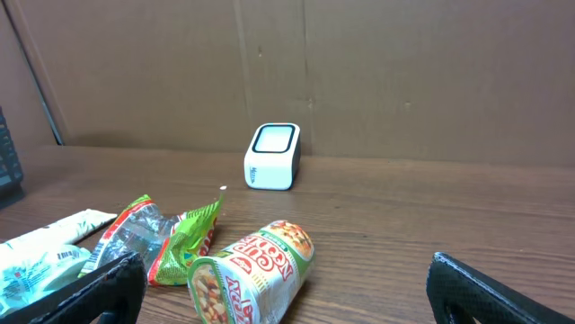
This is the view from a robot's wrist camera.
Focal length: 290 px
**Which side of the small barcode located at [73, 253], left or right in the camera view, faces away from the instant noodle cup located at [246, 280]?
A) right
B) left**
B)

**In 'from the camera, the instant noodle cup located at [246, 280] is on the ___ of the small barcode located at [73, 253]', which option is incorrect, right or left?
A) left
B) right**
A)

